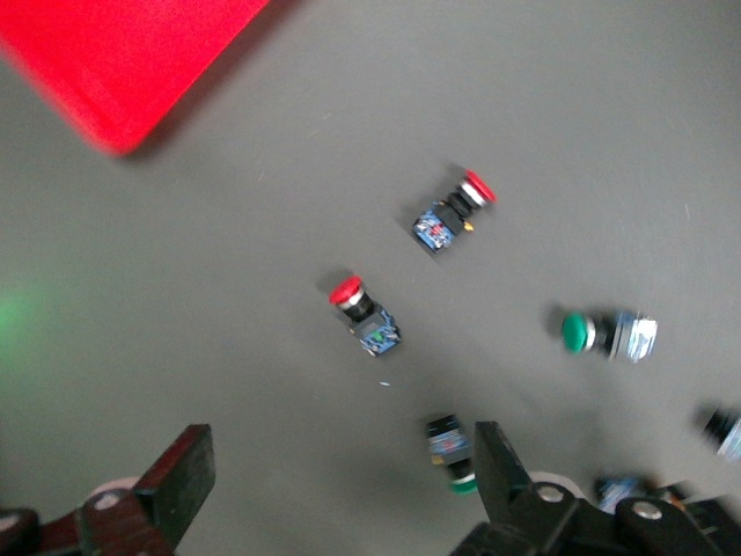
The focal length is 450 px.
Operator: Which gripper-frame move puts the fingers right at the red tray at column 111, row 63 in cm?
Robot: left by 23.9, up by 24.7, forward by 27.9
